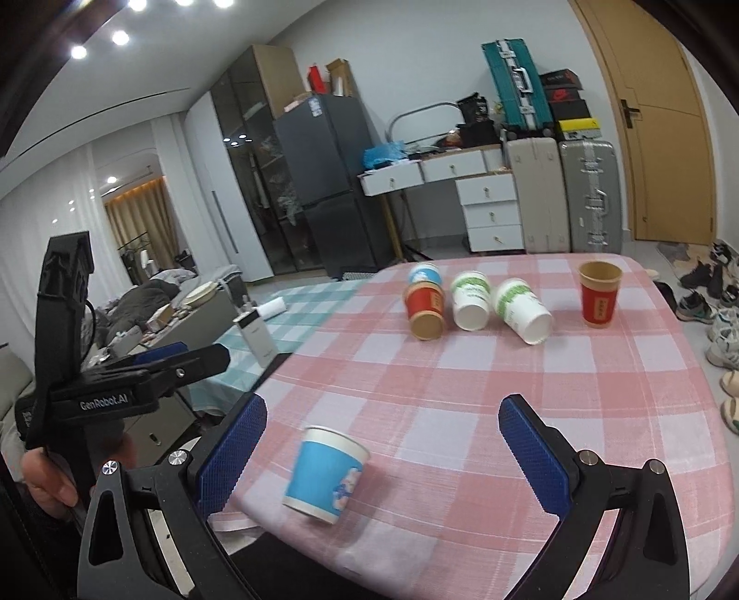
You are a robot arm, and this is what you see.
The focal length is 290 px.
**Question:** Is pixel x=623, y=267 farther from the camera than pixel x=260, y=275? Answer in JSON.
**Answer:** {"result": false}

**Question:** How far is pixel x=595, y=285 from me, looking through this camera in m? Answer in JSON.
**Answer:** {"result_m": 0.31}

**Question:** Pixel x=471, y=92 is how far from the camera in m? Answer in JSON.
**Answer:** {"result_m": 1.44}

